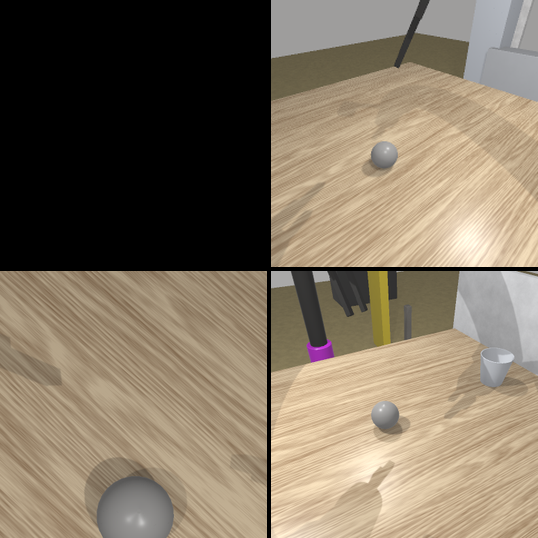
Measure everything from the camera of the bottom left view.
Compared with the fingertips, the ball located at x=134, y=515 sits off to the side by 2.8 cm to the left.
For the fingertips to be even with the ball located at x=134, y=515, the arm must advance 19.7 cm.
